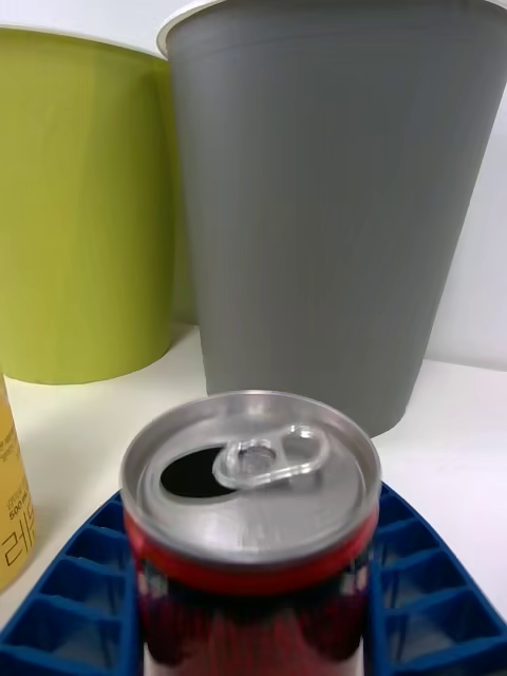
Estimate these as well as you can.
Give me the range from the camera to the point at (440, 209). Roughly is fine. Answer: 209 millimeters.
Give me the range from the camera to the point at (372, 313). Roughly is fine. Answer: 224 millimeters.
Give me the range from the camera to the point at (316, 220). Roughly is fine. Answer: 201 millimeters.
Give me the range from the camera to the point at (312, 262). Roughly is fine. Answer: 211 millimeters.
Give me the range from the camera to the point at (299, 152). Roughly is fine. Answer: 188 millimeters.
